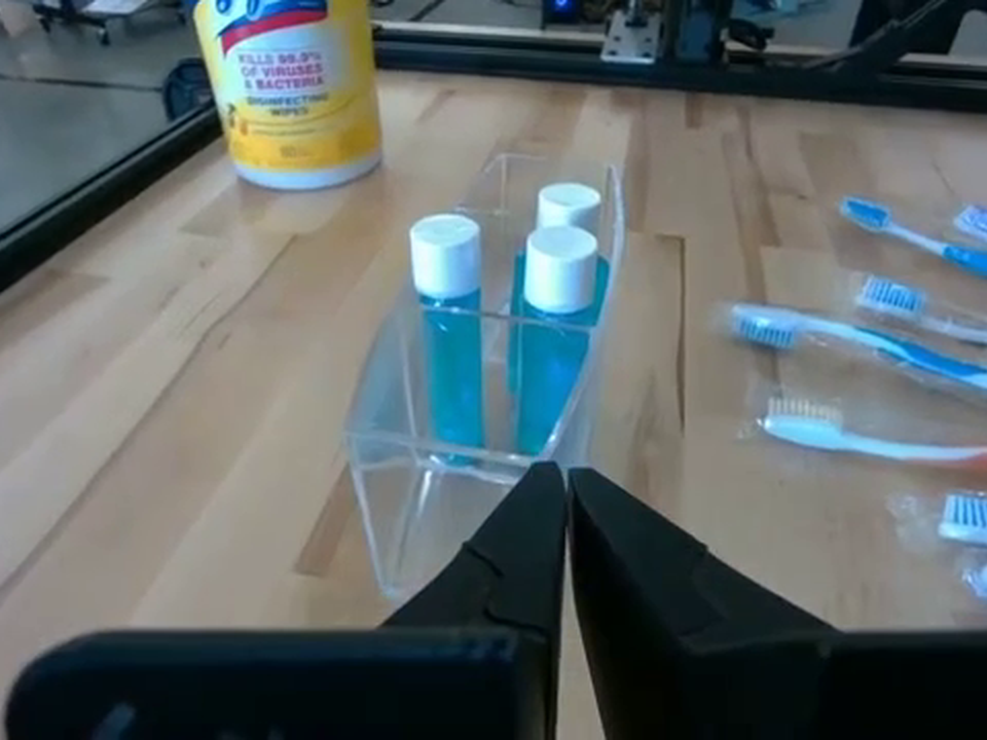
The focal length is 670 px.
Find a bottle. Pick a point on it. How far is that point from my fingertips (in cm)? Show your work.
Where the fingertips would meet: pixel (565, 492), depth ≈ 11.0 cm
Bottle: pixel (284, 48), depth ≈ 38.8 cm
Forward = object depth - fingertip depth = 38.8 - 11.0 = 27.8 cm
Right of the fingertips ≈ -13.8 cm
Down from the fingertips ≈ -21.1 cm
Straight-line distance = √(forward² + right² + down²) = √(27.8² + (-13.8)² + (-21.1)²) = 37.5 cm
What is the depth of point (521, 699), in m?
0.038
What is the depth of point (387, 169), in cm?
47.5
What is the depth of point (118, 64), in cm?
328.7
